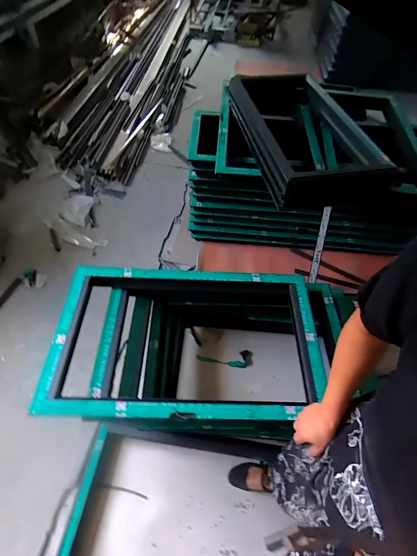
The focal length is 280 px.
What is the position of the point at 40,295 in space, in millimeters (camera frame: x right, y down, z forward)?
(-1026, 110, 1736)

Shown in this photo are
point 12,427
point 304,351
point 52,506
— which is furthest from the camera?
point 12,427

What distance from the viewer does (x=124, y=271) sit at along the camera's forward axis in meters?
1.242

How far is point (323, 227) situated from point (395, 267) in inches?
48.76

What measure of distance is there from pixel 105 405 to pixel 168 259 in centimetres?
114.2

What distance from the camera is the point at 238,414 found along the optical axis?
92.1 centimetres

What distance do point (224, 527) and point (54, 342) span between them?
0.976 meters

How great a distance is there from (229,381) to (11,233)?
1.617 metres

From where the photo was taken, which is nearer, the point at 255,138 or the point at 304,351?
the point at 304,351

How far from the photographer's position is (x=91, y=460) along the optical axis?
1.188 meters

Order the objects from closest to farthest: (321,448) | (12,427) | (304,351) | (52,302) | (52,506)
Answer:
(321,448)
(304,351)
(52,506)
(12,427)
(52,302)

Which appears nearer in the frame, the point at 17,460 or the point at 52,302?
the point at 17,460

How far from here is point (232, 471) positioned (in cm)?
121.4

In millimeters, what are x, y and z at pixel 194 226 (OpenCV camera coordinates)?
(-89, -338, 1863)

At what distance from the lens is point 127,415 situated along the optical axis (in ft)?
2.962

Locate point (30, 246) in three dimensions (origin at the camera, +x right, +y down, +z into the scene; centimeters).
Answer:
(-117.0, -20.6, 186.8)

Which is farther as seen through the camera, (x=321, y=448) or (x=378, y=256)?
(x=378, y=256)

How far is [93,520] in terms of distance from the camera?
1105 millimetres

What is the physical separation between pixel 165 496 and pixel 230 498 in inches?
10.59

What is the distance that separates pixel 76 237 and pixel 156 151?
3.852 ft

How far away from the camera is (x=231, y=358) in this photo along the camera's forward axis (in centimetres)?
150.4

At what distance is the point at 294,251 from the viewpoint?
1.925 meters

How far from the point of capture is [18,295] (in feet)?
5.426
